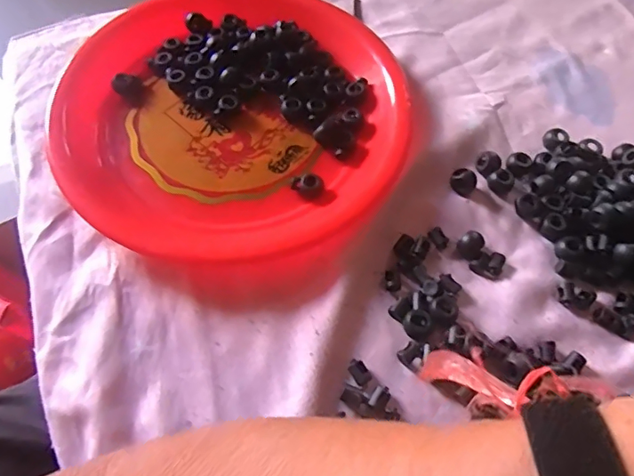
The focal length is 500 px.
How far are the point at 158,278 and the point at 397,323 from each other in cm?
15.2

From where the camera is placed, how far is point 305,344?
0.994 ft

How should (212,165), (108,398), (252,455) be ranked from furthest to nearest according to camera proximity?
(212,165), (108,398), (252,455)

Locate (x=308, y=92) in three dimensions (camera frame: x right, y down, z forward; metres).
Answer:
(-0.007, -0.113, 0.381)

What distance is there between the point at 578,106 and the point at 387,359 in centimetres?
26.5

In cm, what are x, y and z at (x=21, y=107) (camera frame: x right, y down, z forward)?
(-22.8, -10.1, 37.1)

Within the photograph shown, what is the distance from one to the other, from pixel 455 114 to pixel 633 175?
127 millimetres

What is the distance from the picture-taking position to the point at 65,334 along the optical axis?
0.301m

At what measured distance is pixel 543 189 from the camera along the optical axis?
35.9 centimetres

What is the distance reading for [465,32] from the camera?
0.428 metres

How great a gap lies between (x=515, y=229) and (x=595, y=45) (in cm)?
21.1

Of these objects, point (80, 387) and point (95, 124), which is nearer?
point (80, 387)

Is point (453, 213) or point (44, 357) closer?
point (44, 357)

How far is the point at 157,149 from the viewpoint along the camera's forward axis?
0.360 metres

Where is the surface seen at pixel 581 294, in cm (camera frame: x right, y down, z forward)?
(16.6, 3.4, 32.9)

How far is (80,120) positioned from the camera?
354 mm

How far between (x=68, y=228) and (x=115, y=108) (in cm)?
10.4

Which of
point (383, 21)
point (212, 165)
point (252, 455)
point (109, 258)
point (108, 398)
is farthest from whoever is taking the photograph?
point (383, 21)

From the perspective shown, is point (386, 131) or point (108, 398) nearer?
point (108, 398)

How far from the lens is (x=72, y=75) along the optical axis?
0.367 m

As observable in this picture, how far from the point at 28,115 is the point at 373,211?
0.273 m

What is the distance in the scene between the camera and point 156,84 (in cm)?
39.0

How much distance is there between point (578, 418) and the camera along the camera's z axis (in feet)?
0.498
